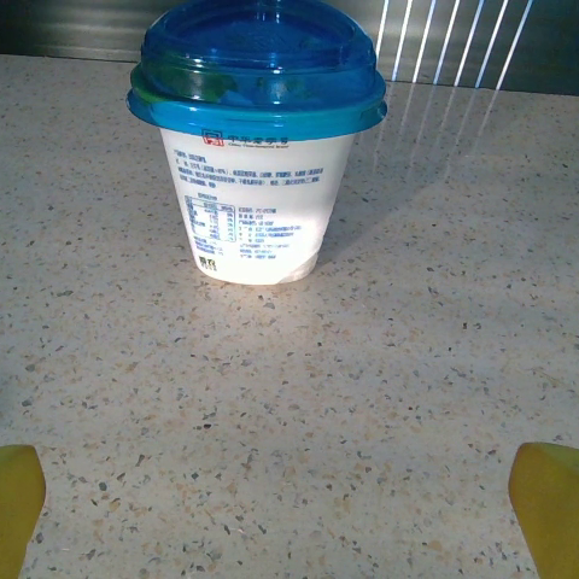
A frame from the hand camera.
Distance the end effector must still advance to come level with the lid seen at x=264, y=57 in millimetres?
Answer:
114
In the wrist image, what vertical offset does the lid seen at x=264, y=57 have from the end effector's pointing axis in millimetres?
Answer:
74 up
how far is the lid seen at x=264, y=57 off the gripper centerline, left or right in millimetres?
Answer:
3 to the left
